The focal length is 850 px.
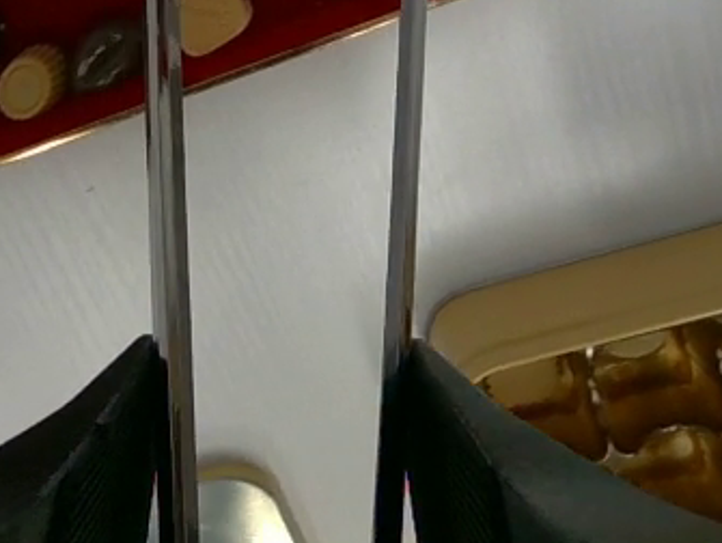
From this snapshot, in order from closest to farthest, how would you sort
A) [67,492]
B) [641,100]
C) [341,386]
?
1. [67,492]
2. [641,100]
3. [341,386]

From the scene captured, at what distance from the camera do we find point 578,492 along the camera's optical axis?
3.28 inches

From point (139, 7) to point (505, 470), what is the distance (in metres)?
0.23

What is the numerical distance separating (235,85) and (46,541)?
0.23m

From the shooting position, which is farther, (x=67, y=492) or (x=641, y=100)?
(x=641, y=100)

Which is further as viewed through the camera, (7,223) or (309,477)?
(309,477)

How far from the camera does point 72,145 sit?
287 mm

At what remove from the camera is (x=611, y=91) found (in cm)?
29.2

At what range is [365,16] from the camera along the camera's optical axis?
0.852 ft

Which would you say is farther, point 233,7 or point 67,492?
point 233,7

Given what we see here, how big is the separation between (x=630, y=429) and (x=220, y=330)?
0.487ft

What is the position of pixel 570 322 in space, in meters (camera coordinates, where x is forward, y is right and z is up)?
(0.277, 0.067, -0.016)

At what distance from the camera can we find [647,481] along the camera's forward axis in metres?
0.31

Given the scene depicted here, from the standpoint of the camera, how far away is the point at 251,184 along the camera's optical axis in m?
0.30

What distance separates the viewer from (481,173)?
30.0cm

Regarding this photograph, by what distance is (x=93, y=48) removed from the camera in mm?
262

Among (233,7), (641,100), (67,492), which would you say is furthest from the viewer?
(641,100)

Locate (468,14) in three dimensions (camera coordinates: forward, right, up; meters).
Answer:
(0.278, 0.035, 0.084)

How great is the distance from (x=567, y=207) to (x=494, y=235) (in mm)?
28

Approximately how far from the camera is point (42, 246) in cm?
30.1

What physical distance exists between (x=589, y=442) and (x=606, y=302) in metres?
0.05

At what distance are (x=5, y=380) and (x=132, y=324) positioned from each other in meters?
0.06

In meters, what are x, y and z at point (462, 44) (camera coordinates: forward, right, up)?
(0.282, 0.033, 0.075)
